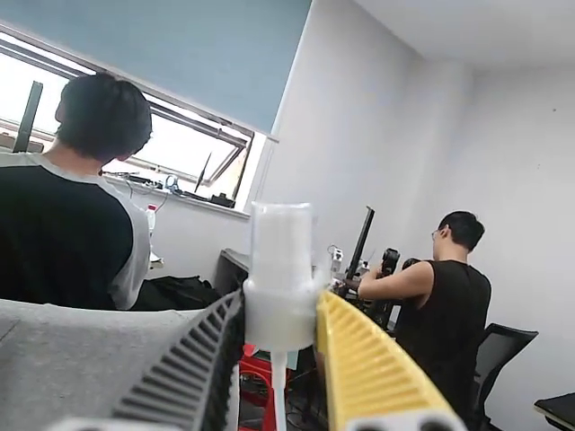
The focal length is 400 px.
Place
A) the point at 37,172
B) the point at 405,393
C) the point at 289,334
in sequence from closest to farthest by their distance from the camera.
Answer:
the point at 405,393 < the point at 289,334 < the point at 37,172

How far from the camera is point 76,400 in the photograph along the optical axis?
0.508 m

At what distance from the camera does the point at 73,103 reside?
0.877m

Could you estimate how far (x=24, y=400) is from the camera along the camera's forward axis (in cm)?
47.8

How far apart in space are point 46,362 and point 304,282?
0.487 m

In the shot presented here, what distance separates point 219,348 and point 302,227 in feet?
0.141

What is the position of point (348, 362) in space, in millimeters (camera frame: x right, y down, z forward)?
(14, 34, 95)

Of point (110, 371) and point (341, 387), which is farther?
point (110, 371)

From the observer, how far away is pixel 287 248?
0.400ft

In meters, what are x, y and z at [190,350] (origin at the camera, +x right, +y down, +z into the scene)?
(-0.024, 0.031, 0.096)

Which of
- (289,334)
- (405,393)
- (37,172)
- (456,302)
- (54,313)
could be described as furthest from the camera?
(456,302)

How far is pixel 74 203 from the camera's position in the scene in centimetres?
88.3

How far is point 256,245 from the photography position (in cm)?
12.4

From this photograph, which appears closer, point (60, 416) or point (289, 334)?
point (289, 334)

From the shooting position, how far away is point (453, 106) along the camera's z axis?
3.431 meters

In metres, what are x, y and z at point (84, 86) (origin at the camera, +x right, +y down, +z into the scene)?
(-0.444, -0.285, 0.882)

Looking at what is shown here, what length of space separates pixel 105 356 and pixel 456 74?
11.788ft

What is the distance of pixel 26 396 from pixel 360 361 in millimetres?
534

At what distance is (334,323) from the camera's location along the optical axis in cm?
11.0

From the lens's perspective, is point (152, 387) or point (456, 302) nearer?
point (152, 387)

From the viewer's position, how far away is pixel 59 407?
1.635ft

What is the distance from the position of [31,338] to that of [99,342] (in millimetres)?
74

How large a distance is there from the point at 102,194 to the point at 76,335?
1.670 feet
